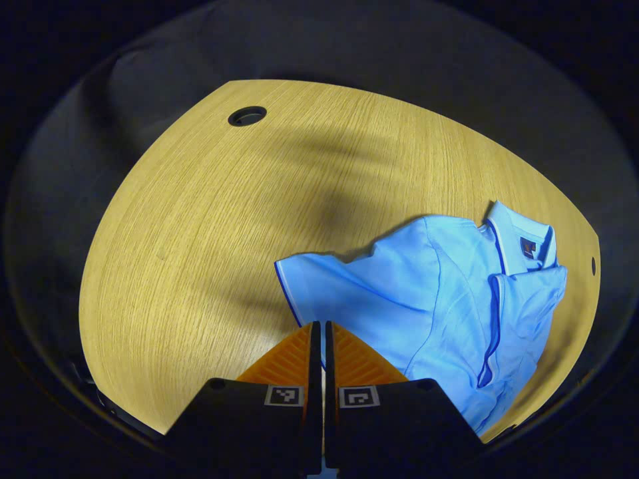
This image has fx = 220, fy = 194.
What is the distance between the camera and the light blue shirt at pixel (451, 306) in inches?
I'd say 6.4 inches.
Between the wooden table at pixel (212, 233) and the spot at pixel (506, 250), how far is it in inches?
I get 13.1 inches.
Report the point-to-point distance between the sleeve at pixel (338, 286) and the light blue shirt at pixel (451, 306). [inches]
Looks like 4.4 inches.
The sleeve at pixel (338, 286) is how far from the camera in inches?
It's roughly 6.5 inches from the lens.
